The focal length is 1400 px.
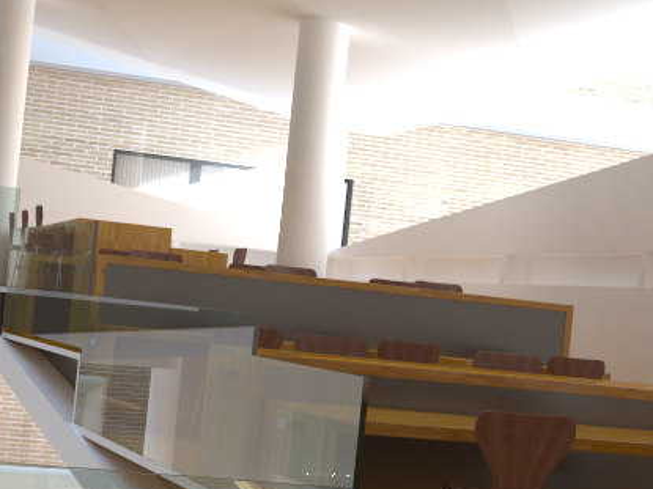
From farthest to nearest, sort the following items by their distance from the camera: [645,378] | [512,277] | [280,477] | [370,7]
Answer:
[512,277] → [370,7] → [645,378] → [280,477]

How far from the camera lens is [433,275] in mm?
13995

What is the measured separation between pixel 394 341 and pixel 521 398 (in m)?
2.13

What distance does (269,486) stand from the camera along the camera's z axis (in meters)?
4.58

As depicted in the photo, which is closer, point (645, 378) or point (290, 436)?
point (290, 436)

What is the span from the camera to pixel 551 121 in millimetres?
11801

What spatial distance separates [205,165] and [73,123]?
1588 millimetres

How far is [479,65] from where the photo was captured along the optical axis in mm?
12308

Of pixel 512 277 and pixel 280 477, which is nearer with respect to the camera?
pixel 280 477

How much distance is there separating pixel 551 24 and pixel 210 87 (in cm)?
631

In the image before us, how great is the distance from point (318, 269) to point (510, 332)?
2854 millimetres

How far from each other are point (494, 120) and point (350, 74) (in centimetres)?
168

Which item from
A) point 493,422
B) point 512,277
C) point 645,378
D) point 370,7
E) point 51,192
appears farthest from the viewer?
point 51,192

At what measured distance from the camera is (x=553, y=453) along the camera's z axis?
499cm

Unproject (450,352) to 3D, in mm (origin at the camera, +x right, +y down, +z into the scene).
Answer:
(798, 701, 9055)

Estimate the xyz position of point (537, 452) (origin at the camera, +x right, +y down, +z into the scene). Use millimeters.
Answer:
(741, 734, 4966)

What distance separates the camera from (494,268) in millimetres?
12720

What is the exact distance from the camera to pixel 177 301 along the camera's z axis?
8.47 m

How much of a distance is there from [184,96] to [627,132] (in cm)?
661

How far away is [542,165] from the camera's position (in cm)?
1187

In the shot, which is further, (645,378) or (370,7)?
(370,7)

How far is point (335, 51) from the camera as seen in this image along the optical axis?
11.8 m

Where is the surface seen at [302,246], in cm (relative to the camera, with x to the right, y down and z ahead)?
(-20, 1, 1167)
